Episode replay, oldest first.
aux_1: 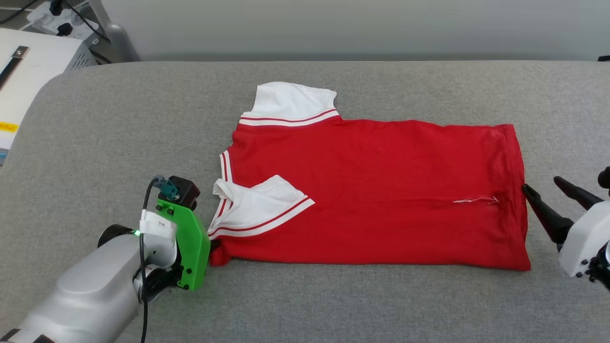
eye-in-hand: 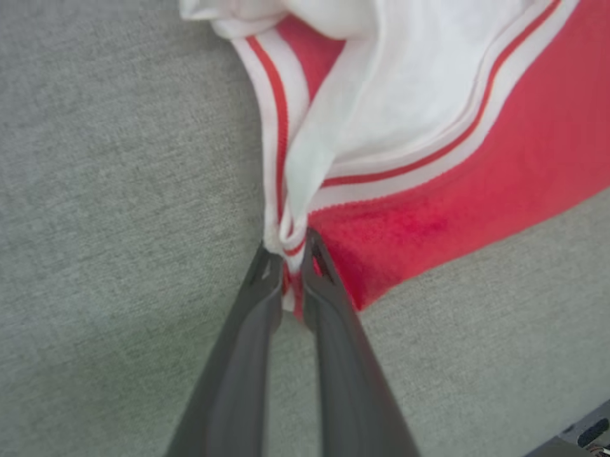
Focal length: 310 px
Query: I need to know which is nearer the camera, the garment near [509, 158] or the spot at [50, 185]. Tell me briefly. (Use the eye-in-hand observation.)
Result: The spot at [50, 185] is closer.
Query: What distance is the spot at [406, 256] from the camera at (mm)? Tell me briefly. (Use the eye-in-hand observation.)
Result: About 116 mm.
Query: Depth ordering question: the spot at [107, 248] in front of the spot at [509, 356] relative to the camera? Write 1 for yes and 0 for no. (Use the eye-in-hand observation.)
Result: 1
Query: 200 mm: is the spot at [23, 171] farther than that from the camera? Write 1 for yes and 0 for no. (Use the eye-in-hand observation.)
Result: 0
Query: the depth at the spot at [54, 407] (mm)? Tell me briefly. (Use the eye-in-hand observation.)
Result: 96 mm, roughly.
